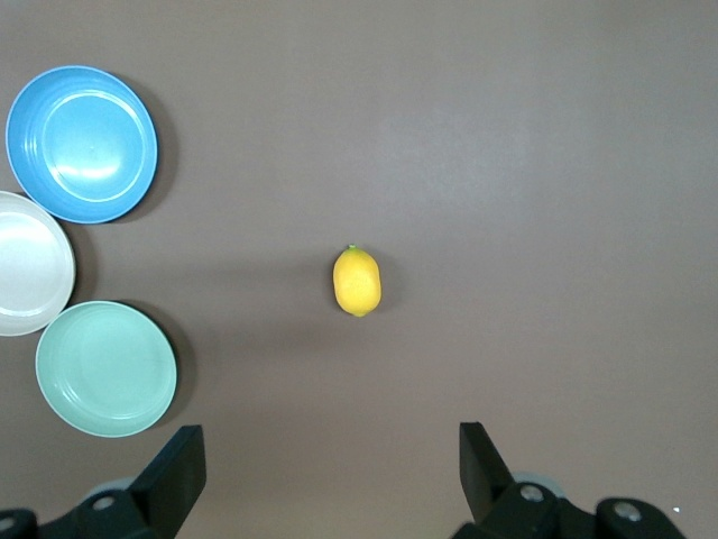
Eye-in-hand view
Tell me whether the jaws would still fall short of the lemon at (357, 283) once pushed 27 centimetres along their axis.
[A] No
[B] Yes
B
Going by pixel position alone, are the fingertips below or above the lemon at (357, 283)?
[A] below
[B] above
A
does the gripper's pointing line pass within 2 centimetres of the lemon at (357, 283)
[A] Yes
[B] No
A
